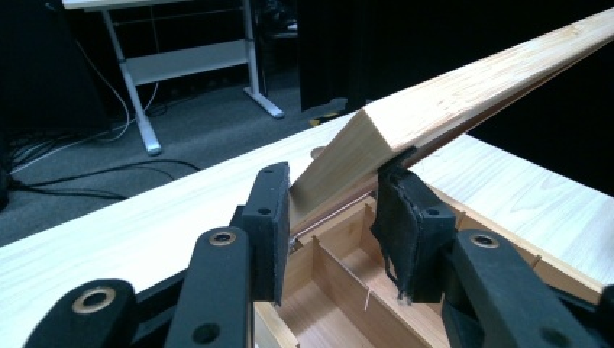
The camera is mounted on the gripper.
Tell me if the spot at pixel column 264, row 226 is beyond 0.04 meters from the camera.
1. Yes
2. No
1
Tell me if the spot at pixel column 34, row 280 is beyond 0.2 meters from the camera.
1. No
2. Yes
2
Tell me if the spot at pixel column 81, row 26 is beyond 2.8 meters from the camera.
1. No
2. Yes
1
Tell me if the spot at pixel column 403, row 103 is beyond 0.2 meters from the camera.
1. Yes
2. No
2
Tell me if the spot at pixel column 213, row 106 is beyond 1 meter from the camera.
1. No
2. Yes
2
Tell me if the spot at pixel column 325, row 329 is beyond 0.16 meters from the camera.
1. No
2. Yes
2
